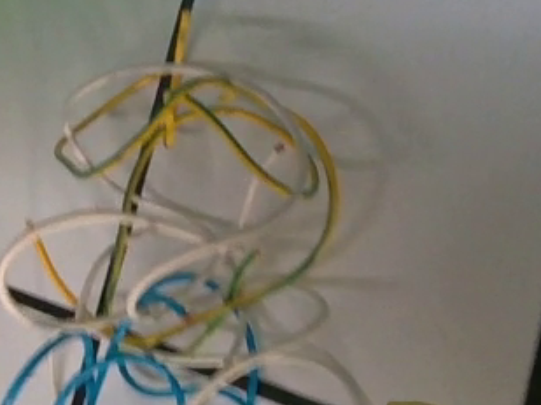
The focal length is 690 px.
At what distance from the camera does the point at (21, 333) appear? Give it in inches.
7 inches
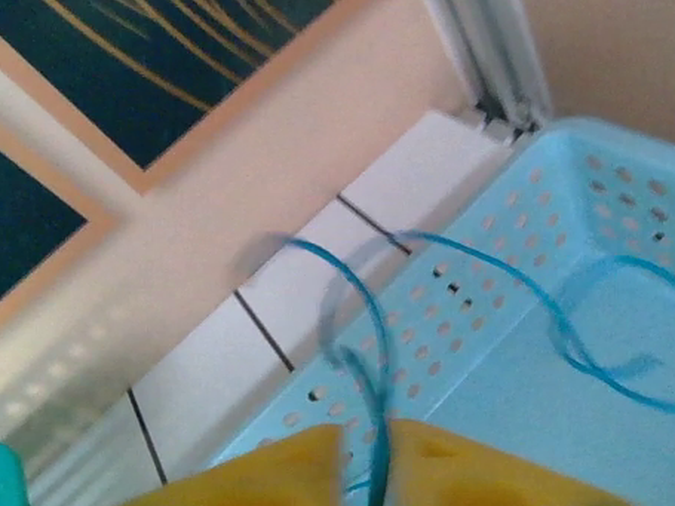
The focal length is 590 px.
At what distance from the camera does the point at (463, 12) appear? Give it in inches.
15 inches
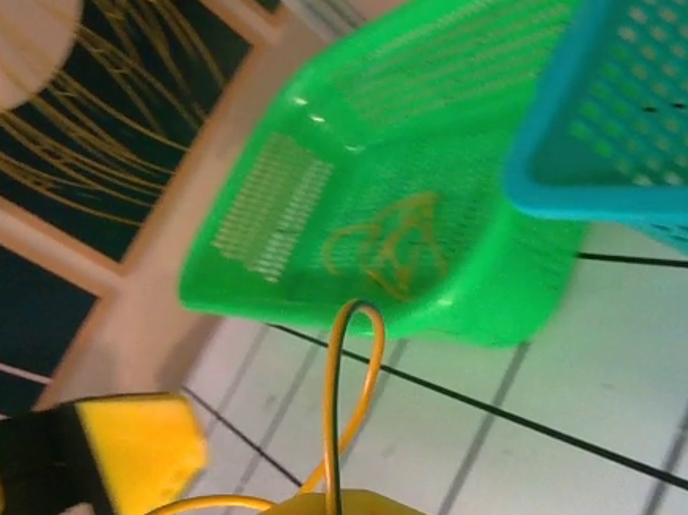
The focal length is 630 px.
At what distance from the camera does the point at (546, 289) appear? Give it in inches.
13 inches
